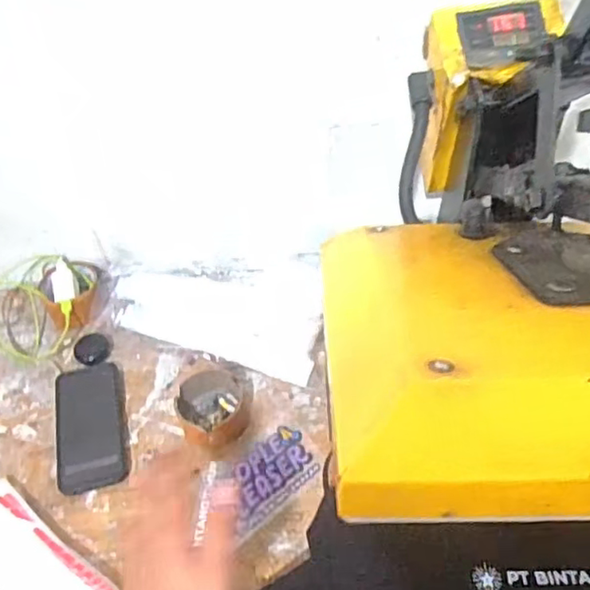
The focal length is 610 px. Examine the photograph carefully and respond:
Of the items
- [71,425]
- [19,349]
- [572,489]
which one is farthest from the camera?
[19,349]

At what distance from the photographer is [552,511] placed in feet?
0.879

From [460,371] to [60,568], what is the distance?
523mm

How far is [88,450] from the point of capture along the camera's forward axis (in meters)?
0.736

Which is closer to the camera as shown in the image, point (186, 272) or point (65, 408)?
point (65, 408)

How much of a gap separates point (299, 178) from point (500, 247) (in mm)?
522

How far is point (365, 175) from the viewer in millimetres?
924

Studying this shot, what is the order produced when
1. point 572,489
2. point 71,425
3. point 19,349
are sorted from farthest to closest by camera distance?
point 19,349
point 71,425
point 572,489

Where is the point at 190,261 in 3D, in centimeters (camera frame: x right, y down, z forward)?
(-15.7, -5.0, 92.7)

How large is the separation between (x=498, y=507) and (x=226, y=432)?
49.6 centimetres

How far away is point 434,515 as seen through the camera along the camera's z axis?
0.274 meters

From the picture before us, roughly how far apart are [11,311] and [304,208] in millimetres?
460

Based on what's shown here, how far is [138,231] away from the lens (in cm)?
92.9

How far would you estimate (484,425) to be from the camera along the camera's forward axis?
284mm

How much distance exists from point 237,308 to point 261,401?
15.0cm

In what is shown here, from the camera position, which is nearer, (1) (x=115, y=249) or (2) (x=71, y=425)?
(2) (x=71, y=425)

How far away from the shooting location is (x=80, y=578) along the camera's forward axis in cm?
62.6

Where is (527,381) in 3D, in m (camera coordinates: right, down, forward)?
(0.111, 0.041, 0.294)

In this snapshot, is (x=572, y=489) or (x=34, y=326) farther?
(x=34, y=326)

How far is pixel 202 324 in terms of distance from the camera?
0.849 metres

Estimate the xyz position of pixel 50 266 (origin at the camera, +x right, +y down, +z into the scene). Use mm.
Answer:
(-360, -42, 905)

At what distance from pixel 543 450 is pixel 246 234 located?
2.328 ft

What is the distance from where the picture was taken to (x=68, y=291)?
0.859m
